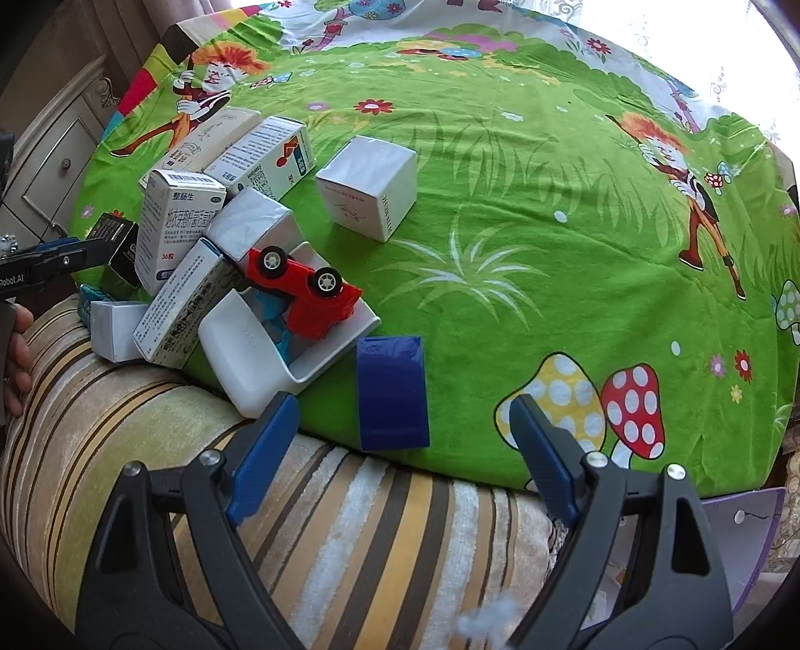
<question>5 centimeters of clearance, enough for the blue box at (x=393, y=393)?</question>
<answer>Yep</answer>
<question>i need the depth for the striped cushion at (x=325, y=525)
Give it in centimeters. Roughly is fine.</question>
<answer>9 centimeters</answer>
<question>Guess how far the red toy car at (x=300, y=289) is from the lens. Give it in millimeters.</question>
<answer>127 millimeters</answer>
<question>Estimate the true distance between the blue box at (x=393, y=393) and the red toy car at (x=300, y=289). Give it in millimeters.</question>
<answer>59 millimeters</answer>
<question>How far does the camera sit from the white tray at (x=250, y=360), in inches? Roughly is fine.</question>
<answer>5 inches</answer>
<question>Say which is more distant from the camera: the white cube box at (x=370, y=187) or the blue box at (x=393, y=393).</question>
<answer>The white cube box</answer>
